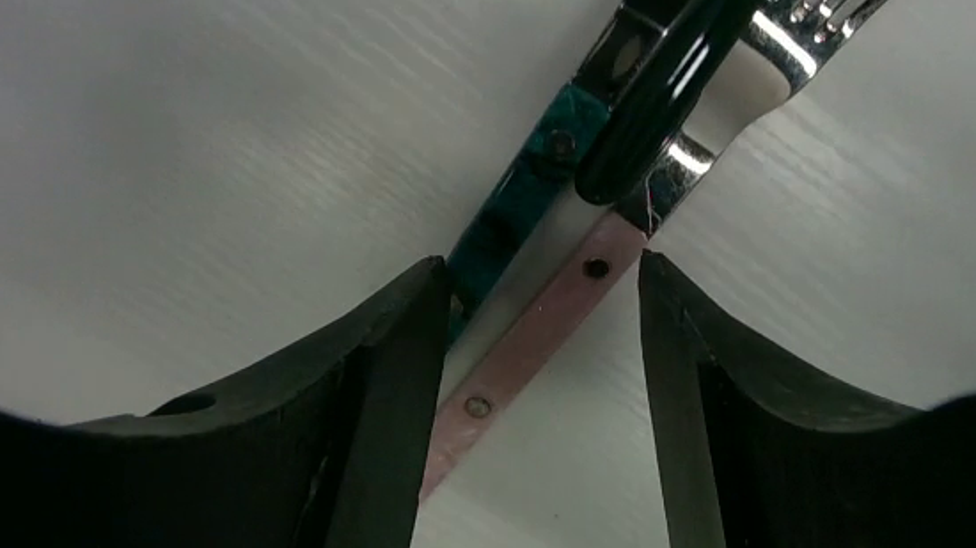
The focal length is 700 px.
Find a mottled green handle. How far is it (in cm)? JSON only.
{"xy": [574, 117], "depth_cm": 15.1}
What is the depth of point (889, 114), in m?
0.160
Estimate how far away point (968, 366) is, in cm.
17.6
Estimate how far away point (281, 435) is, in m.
0.063
